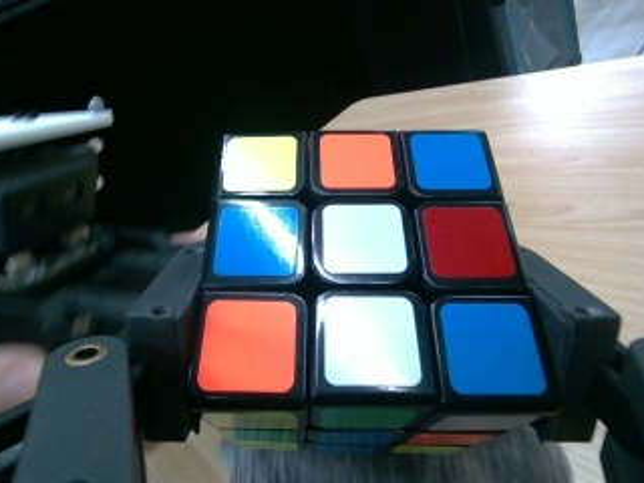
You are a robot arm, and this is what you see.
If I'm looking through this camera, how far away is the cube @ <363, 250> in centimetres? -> 8.3
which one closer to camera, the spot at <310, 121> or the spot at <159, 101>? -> spot at <159, 101>
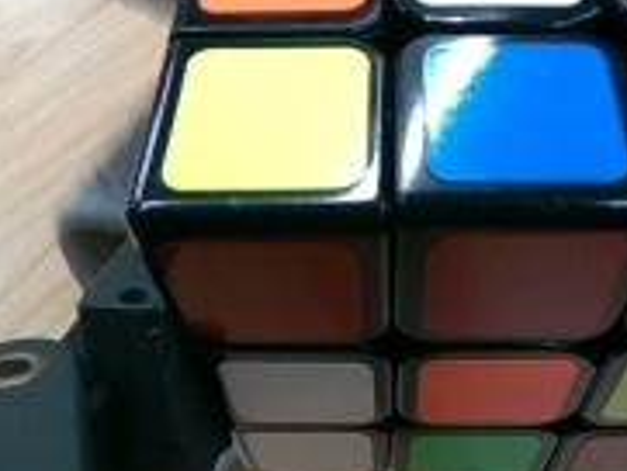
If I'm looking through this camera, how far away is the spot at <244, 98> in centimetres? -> 6.8
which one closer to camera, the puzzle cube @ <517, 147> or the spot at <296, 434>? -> puzzle cube @ <517, 147>
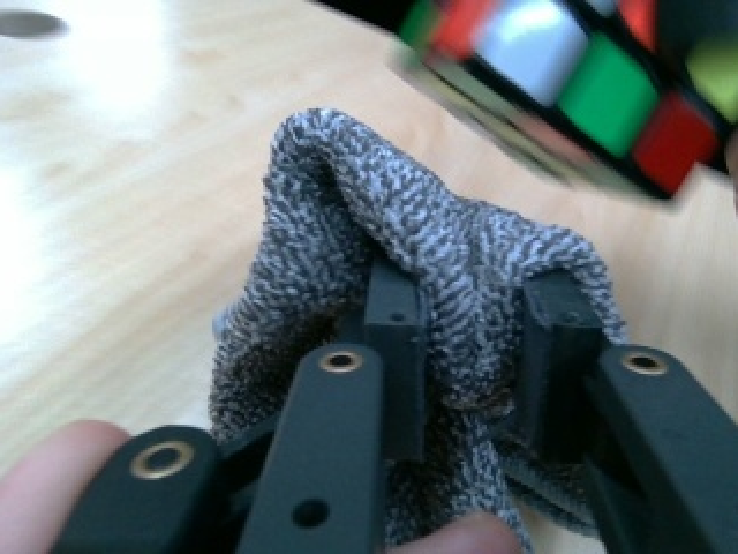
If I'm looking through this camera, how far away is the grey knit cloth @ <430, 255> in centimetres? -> 8.7
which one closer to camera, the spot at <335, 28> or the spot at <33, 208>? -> spot at <33, 208>
